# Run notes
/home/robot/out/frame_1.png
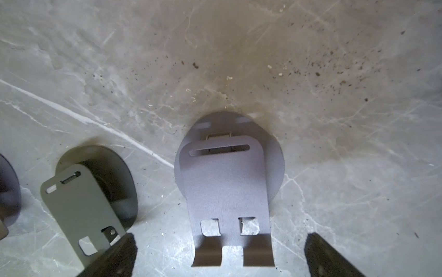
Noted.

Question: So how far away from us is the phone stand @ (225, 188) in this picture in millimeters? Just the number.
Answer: 122

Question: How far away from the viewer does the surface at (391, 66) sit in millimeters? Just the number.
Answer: 117

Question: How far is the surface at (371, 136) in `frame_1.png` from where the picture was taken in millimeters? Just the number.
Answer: 124

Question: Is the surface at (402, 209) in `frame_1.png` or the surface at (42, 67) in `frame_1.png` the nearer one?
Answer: surface at (402, 209) in `frame_1.png`

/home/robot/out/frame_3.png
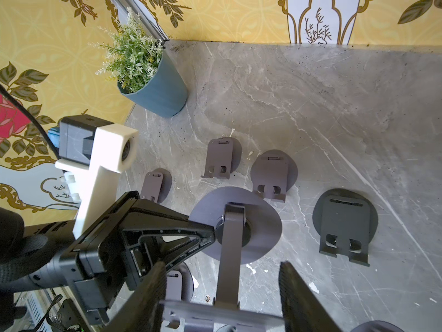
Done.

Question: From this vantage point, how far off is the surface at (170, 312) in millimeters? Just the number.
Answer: 64

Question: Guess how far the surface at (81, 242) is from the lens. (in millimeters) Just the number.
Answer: 140

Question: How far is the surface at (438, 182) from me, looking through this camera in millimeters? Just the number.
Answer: 261

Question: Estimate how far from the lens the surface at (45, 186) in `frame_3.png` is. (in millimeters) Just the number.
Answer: 541

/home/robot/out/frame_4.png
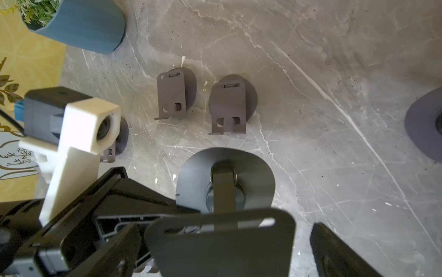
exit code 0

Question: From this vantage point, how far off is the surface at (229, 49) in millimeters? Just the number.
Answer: 305

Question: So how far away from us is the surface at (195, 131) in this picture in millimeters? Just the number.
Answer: 324

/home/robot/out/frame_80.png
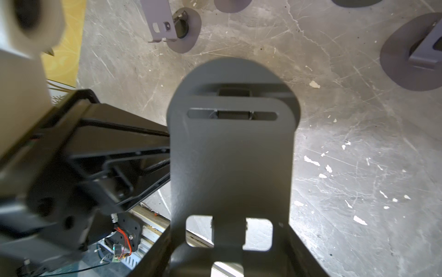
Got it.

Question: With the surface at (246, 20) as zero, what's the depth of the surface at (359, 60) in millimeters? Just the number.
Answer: -56

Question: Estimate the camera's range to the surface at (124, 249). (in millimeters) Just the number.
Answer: 360

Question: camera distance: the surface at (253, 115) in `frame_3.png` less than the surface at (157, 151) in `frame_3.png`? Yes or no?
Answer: Yes

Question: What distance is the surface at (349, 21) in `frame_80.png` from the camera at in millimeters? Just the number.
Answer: 221

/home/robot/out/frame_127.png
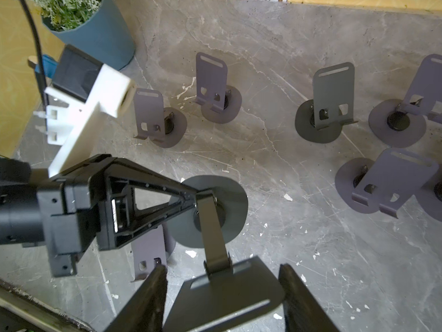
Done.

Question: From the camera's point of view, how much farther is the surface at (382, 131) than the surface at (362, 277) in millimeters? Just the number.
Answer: 49

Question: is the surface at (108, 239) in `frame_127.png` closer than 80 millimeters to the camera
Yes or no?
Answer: No

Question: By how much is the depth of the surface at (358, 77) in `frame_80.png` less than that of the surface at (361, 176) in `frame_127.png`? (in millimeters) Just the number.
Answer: 114

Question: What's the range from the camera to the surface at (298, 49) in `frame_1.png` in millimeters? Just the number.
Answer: 122

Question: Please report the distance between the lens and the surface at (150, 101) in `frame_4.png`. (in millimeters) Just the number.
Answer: 361

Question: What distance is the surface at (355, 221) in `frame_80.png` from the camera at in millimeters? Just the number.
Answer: 219

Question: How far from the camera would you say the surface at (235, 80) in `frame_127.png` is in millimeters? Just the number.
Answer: 415

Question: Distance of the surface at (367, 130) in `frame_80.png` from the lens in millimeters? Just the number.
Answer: 214

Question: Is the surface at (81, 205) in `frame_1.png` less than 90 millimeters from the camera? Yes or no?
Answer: No

